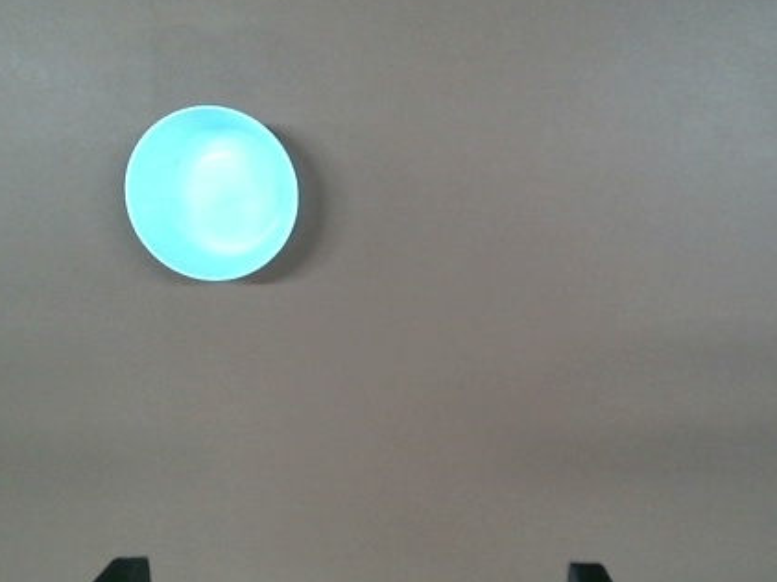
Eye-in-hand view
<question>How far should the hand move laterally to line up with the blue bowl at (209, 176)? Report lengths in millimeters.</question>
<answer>134 mm to the left</answer>
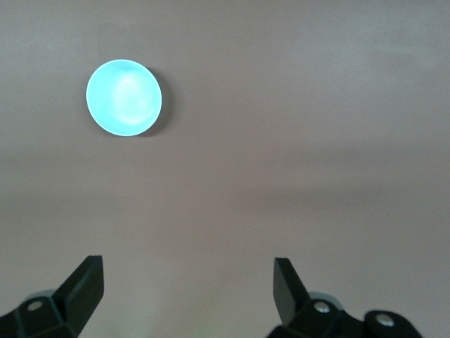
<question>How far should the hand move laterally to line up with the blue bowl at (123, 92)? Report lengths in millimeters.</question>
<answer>132 mm to the left</answer>
